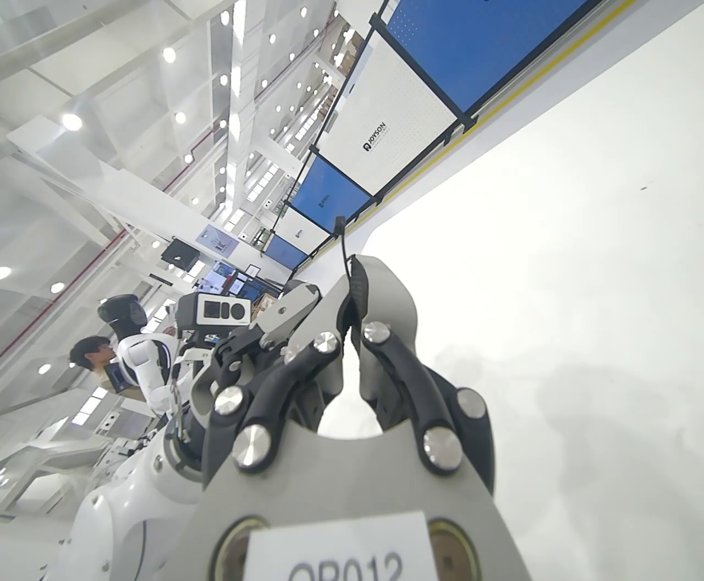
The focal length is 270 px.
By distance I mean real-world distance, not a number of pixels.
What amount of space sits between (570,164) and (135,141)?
7237 millimetres

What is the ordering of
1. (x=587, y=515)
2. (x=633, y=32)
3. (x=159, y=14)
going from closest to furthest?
1. (x=587, y=515)
2. (x=633, y=32)
3. (x=159, y=14)

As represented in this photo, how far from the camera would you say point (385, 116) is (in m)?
2.335

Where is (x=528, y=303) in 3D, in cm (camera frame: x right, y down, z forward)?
(15.9, 2.4, 22.7)

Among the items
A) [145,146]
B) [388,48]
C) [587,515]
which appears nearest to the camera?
[587,515]

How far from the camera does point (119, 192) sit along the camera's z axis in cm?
439.0

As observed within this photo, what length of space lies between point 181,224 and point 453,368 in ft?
19.433

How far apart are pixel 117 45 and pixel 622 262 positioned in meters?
6.723

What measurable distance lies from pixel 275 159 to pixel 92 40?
351.4 cm

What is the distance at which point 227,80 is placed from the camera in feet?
19.494

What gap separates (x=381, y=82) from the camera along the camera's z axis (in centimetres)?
210.8

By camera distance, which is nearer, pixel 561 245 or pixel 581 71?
pixel 561 245

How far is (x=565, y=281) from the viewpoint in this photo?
0.210m

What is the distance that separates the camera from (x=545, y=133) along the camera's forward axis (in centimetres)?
32.8

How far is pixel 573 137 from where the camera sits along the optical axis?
0.283 m

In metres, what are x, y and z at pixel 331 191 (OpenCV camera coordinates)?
(-0.324, -1.187, 3.391)

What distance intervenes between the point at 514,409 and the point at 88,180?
21.149ft

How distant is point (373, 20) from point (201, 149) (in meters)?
6.354

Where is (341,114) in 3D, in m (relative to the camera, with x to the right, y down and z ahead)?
(-0.136, -1.627, 2.457)

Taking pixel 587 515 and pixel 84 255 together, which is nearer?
pixel 587 515

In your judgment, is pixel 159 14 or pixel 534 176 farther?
pixel 159 14

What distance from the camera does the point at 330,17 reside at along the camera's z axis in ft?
21.823

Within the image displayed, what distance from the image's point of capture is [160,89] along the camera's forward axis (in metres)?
4.939
